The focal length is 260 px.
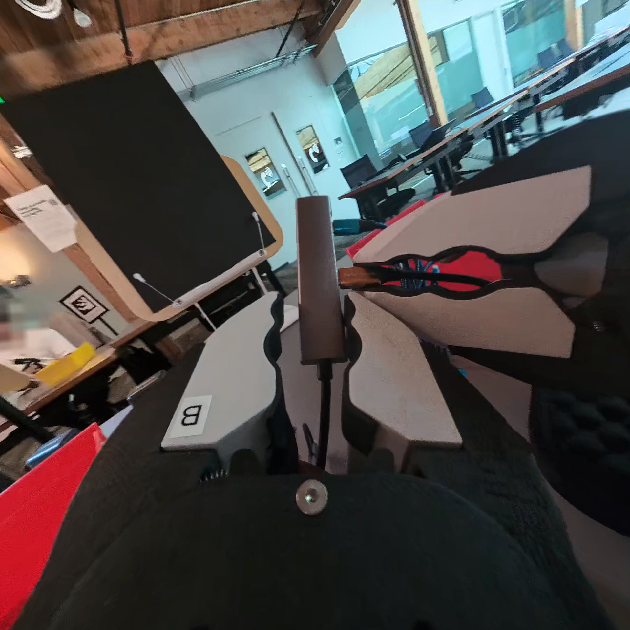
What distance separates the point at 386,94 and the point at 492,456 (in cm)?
648.5

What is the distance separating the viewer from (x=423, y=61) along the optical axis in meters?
3.638

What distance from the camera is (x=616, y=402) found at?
0.163m

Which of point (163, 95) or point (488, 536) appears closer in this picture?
point (488, 536)

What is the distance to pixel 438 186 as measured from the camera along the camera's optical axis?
9.880ft

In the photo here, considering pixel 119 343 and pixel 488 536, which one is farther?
pixel 119 343

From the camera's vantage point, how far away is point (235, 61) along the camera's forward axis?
4.123 meters

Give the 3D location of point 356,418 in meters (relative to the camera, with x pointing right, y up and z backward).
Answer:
(0.012, -0.030, -0.077)

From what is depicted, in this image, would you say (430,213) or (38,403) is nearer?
(430,213)

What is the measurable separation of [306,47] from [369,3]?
1.439 m

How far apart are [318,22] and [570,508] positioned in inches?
252.47

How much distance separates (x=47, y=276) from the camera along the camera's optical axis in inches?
196.02

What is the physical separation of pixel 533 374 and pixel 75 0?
4580 mm

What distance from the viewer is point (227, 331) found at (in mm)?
107

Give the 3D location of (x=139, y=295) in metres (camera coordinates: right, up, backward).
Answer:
(-0.326, 0.036, -0.493)

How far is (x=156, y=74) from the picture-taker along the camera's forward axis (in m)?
0.539

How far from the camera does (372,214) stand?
2744 mm
